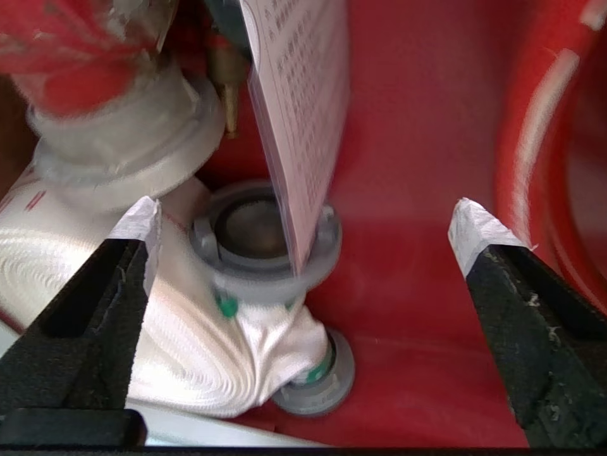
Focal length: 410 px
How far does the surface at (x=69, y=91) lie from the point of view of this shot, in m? Approximately 0.153 meters.
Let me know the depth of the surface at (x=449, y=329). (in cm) About 44.6 centimeters.
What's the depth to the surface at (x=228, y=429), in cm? 39.7 centimeters.
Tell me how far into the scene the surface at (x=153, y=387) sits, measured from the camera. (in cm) The camera is 38.9 centimeters from the surface at (x=153, y=387).
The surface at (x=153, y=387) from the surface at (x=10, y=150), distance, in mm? I get 246 millimeters.
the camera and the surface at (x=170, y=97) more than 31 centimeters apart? no
